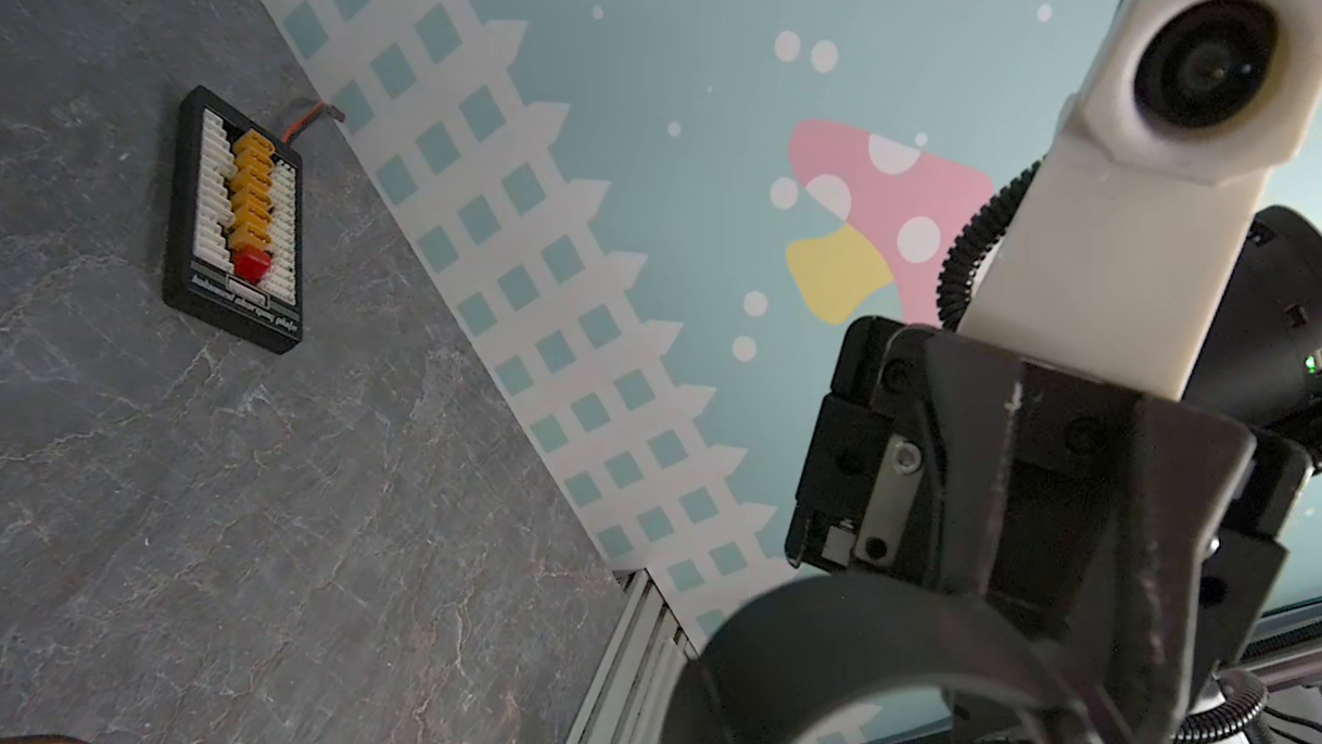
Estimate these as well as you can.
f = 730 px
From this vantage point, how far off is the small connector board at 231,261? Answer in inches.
Roughly 16.0 in.
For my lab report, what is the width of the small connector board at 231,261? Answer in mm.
Roughly 70 mm.
